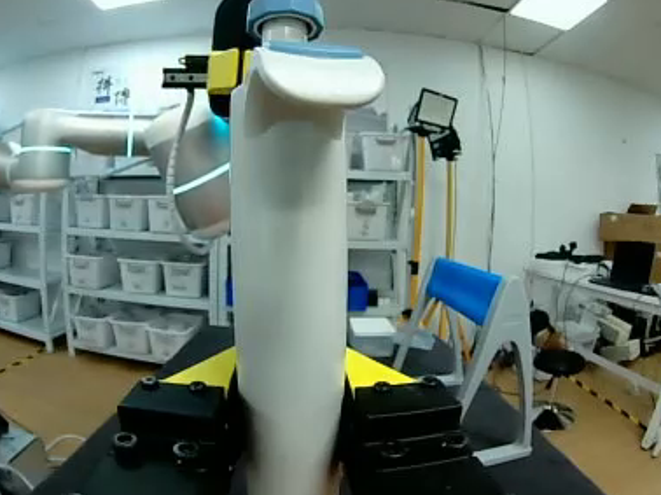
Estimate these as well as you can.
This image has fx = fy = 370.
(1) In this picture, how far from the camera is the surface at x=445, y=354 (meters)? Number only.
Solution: 0.87
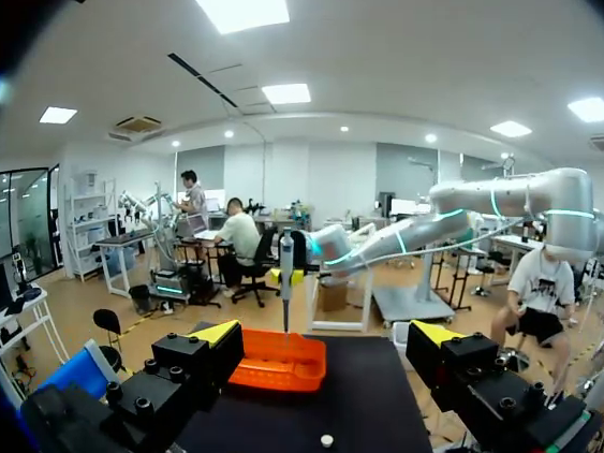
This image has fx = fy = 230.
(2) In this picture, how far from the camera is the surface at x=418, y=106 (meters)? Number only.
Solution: 2.78
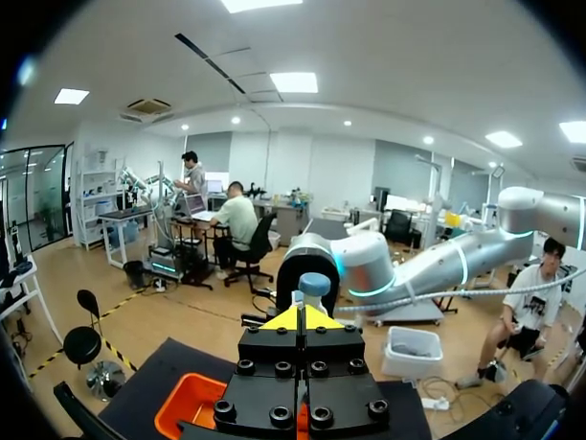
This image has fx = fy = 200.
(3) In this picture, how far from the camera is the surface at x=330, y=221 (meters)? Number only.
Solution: 2.45
